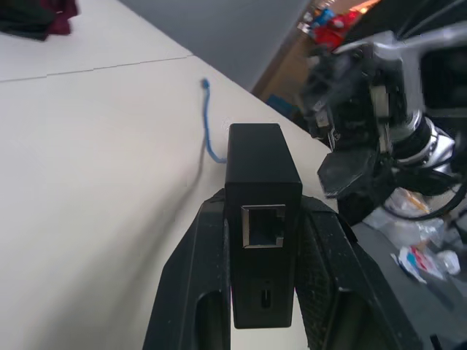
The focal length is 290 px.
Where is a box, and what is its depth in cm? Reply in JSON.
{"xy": [263, 219], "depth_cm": 7.6}
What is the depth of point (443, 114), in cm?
18.6
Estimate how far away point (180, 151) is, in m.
0.325
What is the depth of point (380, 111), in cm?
16.8
